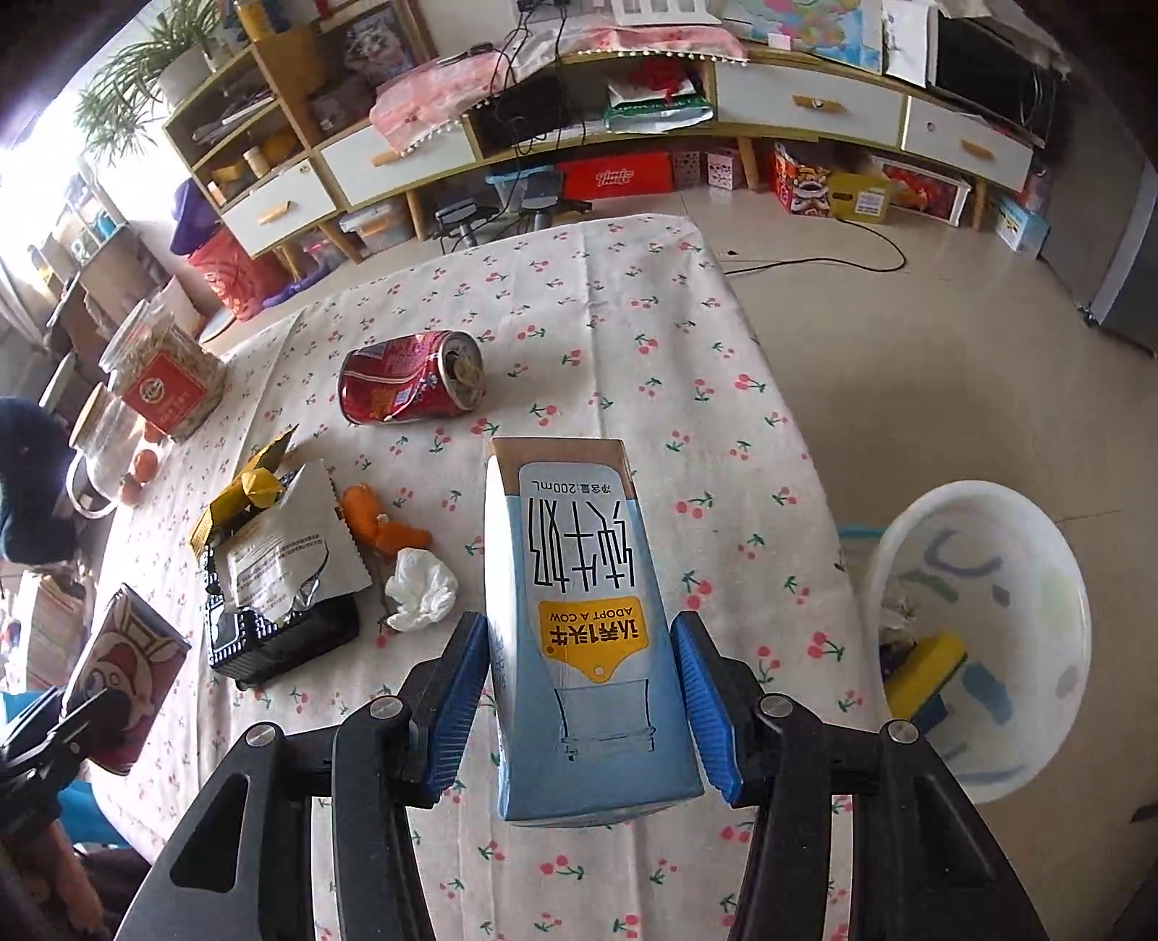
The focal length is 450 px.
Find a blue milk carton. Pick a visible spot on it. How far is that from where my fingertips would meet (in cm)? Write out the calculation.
Where the fingertips would meet: at (585, 632), depth ≈ 12.9 cm
Blue milk carton: at (593, 723), depth ≈ 9.4 cm
Forward = object depth - fingertip depth = 9.4 - 12.9 = -3.5 cm
Right of the fingertips ≈ 0.1 cm
Down from the fingertips ≈ 1.2 cm
Distance = sqrt(forward^2 + right^2 + down^2) = sqrt((-3.5)^2 + 0.1^2 + 1.2^2) = 3.7 cm
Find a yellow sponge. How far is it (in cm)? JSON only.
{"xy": [939, 655], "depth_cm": 23.9}
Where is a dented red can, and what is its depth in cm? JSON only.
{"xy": [416, 377], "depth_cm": 23.7}
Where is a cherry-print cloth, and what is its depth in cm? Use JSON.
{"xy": [605, 328], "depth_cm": 26.7}
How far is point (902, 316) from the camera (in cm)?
62.5
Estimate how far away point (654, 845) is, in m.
0.146
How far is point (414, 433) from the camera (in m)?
0.264
